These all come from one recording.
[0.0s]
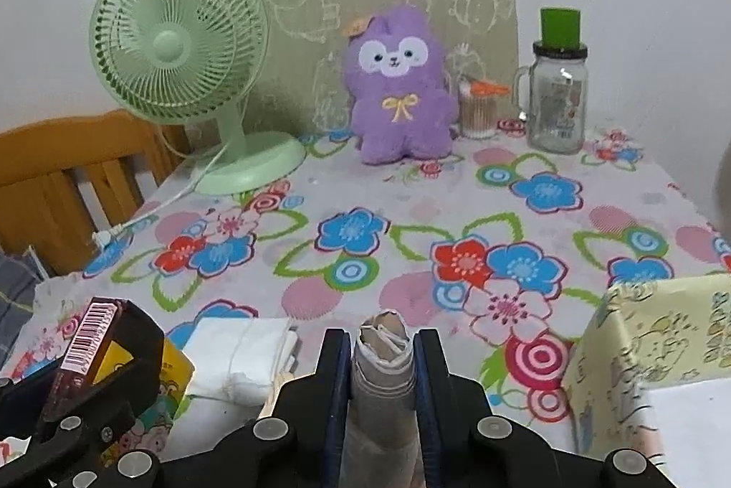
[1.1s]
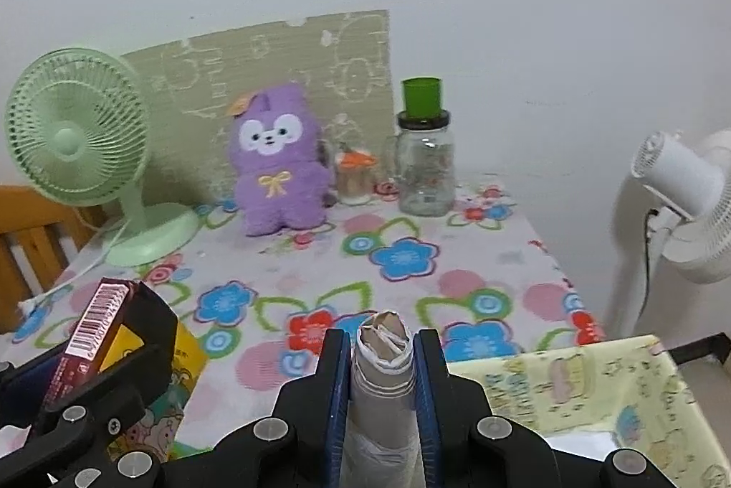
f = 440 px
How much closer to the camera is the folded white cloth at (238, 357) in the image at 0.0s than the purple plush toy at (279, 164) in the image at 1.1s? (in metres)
0.309 metres
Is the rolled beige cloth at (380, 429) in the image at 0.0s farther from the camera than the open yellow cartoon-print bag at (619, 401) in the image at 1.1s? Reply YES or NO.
NO
